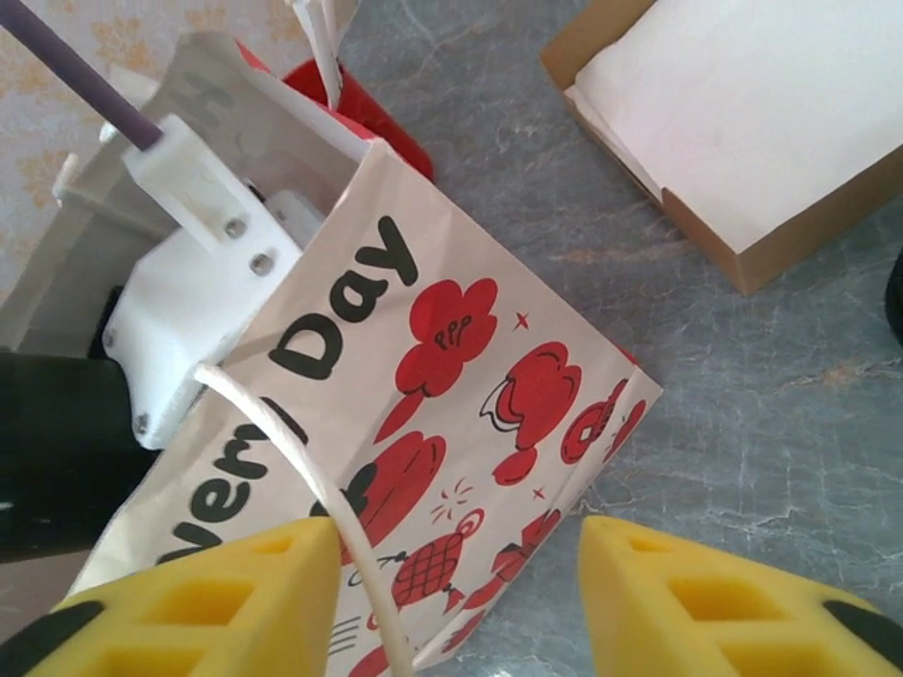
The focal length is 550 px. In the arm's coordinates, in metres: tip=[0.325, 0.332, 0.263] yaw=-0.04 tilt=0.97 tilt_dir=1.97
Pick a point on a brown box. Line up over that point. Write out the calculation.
Brown box: pixel (572, 52)
Going straight down, the gripper lands at: (706, 553)
Offset right in the picture ≈ -0.027 m
Offset up in the picture ≈ 0.325 m
Picture right, in the arm's axes = (cos(yaw), sin(yaw)) = (cos(-0.04), sin(-0.04)) = (0.999, -0.040)
Picture up, in the arm's axes = (-sin(yaw), cos(yaw)) = (0.040, 0.999)
Move = offset right * picture right + offset up * picture up = -0.027 * (0.999, -0.040) + 0.325 * (0.040, 0.999) = (-0.014, 0.326) m
New position = tip + move = (0.325, 0.332) + (-0.014, 0.326) = (0.311, 0.658) m
Length of the move = sqrt((-0.014)^2 + 0.326^2) = 0.326 m
Lined up before moving (within 0.02 m)? 0.326 >= 0.02, so no
